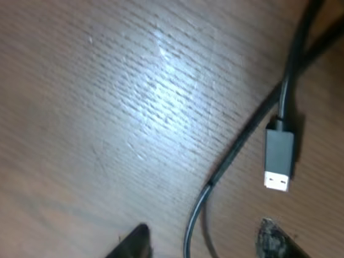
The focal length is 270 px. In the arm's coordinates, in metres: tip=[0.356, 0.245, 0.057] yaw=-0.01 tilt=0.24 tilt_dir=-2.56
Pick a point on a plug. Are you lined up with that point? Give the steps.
Plug: at (281, 160)
Going straight down, the gripper lands at: (223, 149)
Gap right in the picture ≈ 0.031 m
Gap up in the picture ≈ -0.001 m
Picture right, in the arm's axes = (cos(yaw), sin(yaw)) = (cos(-0.01), sin(-0.01)) = (1.000, -0.010)
Picture up, in the arm's axes = (-sin(yaw), cos(yaw)) = (0.010, 1.000)
Move = gap right · picture right + gap up · picture up = 0.031 · (1.000, -0.010) + (-0.001) · (0.010, 1.000) = (0.031, -0.001) m
Target = tip + move = (0.356, 0.245) + (0.031, -0.001) = (0.387, 0.244) m
Length of the move = √(0.031² + (-0.001)²) = 0.031 m
Lined up (within 0.02 m)? 0.031 ≥ 0.02, so no
